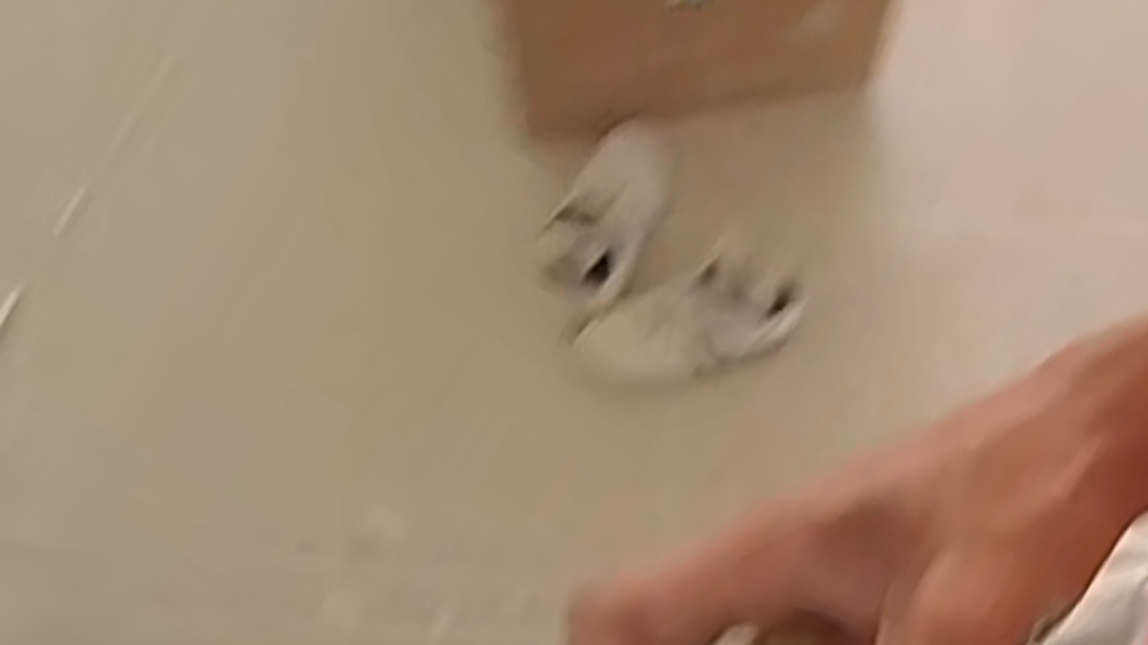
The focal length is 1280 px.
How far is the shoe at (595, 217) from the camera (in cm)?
164.0
